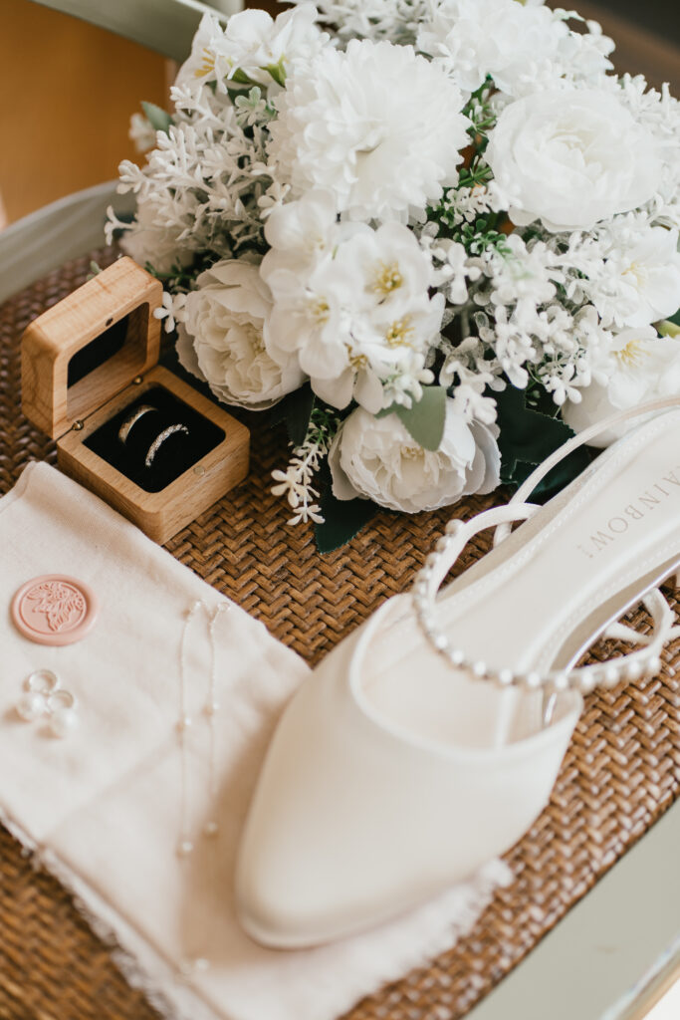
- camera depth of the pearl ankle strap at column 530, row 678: 39 cm
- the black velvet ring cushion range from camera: 45 cm
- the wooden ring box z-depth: 45 cm
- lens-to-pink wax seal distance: 42 cm
